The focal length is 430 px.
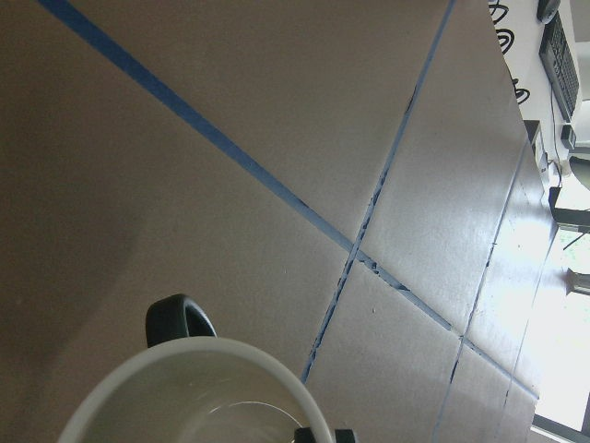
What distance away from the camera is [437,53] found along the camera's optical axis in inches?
19.37

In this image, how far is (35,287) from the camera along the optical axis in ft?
0.719

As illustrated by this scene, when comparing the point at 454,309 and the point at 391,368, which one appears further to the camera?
the point at 454,309

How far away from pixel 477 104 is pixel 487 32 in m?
0.096

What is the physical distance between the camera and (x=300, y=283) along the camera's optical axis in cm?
37.8

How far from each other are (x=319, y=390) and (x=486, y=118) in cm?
46.2

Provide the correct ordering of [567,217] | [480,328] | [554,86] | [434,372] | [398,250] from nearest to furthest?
[398,250]
[434,372]
[480,328]
[567,217]
[554,86]

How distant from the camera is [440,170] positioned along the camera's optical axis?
0.545 m

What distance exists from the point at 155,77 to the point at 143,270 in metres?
0.116

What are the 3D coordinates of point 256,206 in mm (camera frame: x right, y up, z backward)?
(-29, 13, -324)

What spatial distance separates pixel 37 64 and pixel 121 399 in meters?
0.160

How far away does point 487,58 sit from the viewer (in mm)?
600

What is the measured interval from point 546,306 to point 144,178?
122.7 cm

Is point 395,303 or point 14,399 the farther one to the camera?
point 395,303

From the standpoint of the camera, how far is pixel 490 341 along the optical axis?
0.831 meters

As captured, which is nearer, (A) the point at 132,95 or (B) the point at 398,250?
(A) the point at 132,95

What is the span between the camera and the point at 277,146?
33.0 centimetres

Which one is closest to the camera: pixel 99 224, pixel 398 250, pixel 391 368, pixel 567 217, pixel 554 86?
pixel 99 224

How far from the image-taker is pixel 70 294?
233 millimetres

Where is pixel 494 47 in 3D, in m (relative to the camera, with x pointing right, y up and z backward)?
(0.285, 0.252, -0.611)

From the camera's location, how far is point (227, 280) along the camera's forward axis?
31.4cm

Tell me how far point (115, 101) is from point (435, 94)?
0.386m

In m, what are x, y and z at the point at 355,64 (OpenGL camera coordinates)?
(0.054, 0.143, -0.383)
